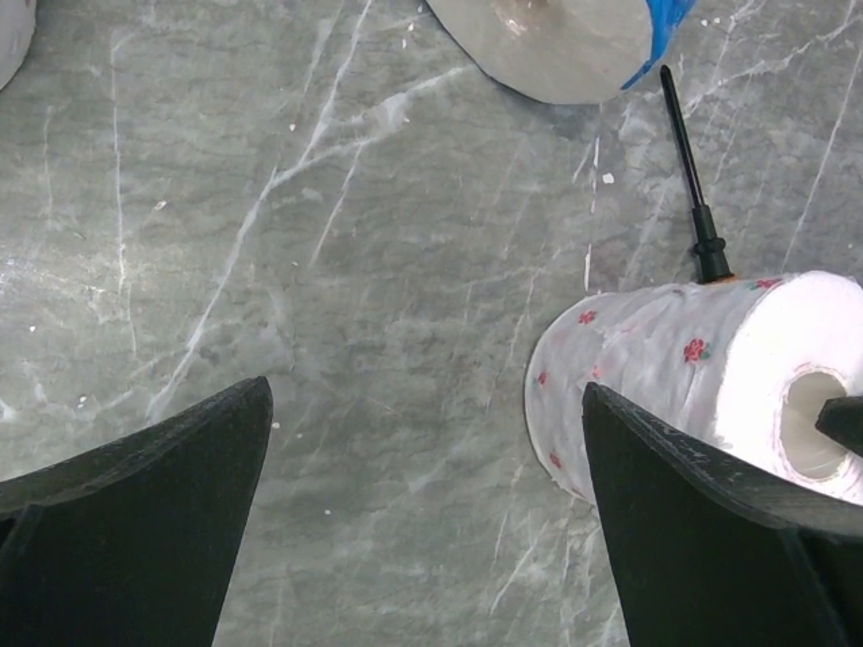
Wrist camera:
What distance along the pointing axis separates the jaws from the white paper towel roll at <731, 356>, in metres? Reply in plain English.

The white paper towel roll at <731, 356> lies ahead of the gripper tips, along the gripper axis, by 0.030 m.

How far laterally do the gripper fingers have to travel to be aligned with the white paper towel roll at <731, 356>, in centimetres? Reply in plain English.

Lining my fingers up with the white paper towel roll at <731, 356> takes a sideways move of 9.6 cm right.

